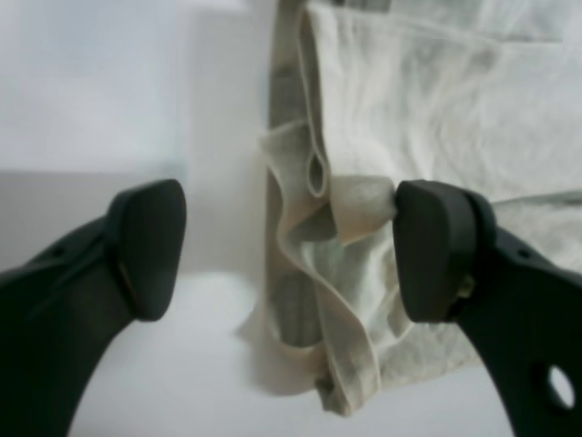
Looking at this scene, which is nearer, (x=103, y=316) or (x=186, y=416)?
(x=103, y=316)

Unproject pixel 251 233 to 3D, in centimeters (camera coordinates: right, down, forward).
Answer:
(-1.5, 0.6, 13.1)

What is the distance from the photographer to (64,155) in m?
0.114

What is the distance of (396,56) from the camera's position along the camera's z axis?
0.106 metres

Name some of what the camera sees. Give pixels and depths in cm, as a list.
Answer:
- t-shirt [479, 108]: 12.1 cm

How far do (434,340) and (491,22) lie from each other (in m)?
0.140

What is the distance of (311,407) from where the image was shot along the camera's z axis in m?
0.152

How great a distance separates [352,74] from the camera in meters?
0.099

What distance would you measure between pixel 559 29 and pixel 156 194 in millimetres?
181

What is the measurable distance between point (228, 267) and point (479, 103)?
0.114 metres

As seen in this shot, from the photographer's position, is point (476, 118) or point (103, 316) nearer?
point (103, 316)

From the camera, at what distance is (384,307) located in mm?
143

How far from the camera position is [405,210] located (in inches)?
3.56

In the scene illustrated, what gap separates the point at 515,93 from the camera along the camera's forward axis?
0.128 metres

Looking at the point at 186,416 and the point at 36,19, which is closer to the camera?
the point at 36,19

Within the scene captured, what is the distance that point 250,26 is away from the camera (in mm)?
118

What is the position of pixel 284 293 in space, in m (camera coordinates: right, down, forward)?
(-0.003, 0.031, 0.137)

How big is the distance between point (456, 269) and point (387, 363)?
96 mm
